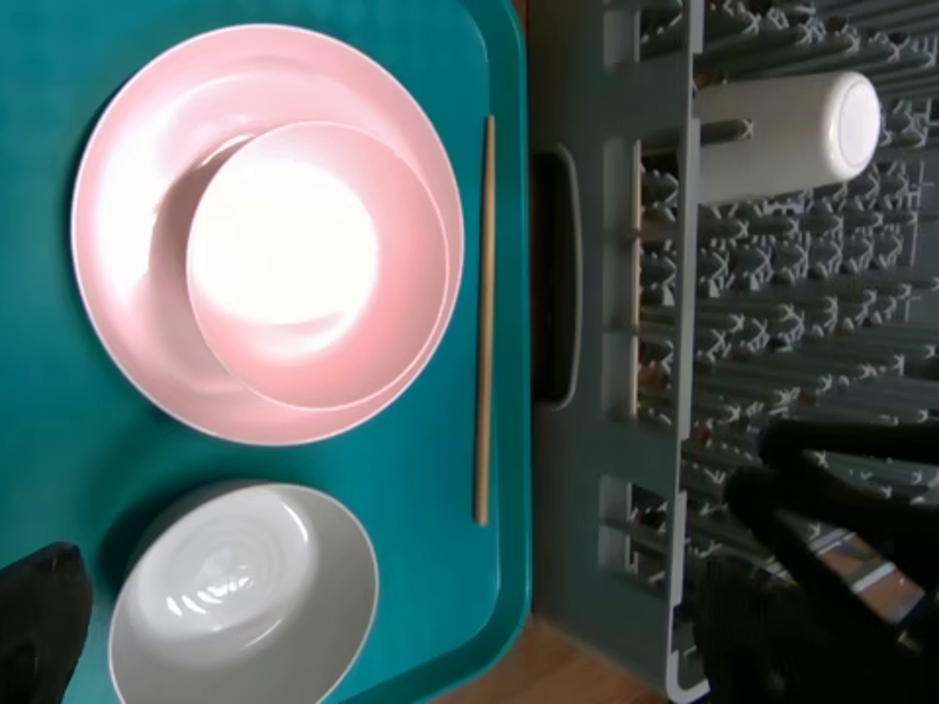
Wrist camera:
Query: The pink bowl located at column 317, row 257 would fall on which page of a book spread, right or left, if the image is printed as-is?
Result: left
Query: To slide the pink plate located at column 251, row 79 toward the centre of the photo, which side of it should you push on, right or left?
Result: left
